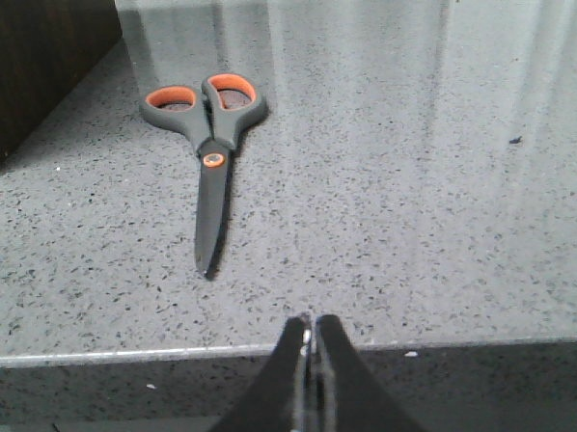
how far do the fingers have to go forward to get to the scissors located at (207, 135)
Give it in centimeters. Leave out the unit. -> 17.3
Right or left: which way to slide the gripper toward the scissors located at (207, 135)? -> left
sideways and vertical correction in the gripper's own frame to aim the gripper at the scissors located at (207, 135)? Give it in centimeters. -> left by 5.8, then up by 2.2
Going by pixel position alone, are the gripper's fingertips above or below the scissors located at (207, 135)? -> below
